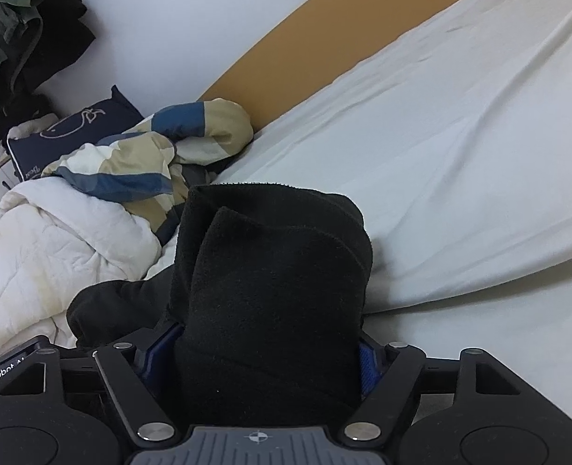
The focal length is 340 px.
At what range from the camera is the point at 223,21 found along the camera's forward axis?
922 mm

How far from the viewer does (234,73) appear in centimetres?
98.8

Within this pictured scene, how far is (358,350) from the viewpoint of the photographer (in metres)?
0.113

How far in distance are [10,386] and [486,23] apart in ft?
2.304

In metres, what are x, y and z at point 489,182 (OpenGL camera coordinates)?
(0.146, 0.036, -0.219)

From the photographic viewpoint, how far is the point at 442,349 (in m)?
0.154

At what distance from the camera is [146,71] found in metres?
1.124

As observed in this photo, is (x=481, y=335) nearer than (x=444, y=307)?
Yes

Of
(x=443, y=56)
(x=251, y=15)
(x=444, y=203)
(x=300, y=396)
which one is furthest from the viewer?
(x=251, y=15)

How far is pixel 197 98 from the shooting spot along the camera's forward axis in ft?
3.756

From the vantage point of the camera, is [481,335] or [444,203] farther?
[444,203]

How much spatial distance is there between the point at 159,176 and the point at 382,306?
2.114 ft

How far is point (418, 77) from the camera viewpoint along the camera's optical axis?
48.2 centimetres

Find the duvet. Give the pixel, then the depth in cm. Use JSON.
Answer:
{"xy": [31, 266], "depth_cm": 58.1}

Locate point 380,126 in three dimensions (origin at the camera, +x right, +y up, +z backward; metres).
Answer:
(0.127, 0.140, -0.439)

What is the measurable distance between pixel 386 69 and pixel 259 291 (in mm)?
664

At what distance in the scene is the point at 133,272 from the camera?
0.710 metres

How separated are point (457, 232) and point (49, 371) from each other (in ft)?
0.725
